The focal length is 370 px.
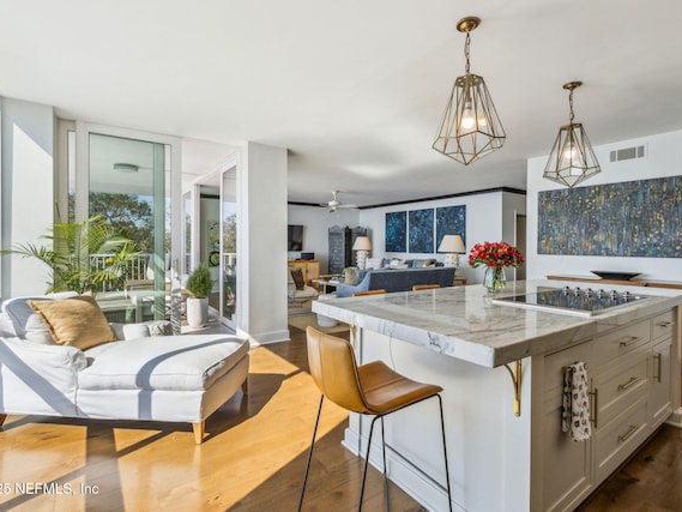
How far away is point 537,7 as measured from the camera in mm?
1890

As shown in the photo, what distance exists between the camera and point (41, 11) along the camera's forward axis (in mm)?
2036

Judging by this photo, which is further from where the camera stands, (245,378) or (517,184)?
(517,184)

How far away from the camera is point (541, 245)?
194 inches

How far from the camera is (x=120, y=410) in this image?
2280mm

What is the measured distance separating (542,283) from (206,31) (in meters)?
3.07

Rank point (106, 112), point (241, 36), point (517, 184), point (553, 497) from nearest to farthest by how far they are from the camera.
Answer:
1. point (553, 497)
2. point (241, 36)
3. point (106, 112)
4. point (517, 184)

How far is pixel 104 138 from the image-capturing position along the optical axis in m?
3.86

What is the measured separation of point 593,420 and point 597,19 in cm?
210

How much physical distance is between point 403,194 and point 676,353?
21.1ft

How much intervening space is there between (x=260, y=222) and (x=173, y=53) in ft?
7.23

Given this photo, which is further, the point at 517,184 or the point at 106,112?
the point at 517,184

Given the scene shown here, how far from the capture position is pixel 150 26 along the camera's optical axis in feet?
7.07

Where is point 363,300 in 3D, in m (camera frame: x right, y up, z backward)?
(0.14, -0.26, -2.14)

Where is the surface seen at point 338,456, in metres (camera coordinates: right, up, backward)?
(-0.01, -1.14, -2.08)

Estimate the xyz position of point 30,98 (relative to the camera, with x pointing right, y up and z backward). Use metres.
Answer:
(-2.64, 1.34, -3.19)

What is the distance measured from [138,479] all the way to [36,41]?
266 cm

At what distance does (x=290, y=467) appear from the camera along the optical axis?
1996 mm

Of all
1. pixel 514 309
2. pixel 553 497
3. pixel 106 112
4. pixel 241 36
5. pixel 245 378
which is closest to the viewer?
pixel 553 497

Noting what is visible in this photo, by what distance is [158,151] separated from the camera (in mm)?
4145

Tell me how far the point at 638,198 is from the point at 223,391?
467 centimetres

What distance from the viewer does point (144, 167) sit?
4.05 meters

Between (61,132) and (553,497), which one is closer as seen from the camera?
(553,497)
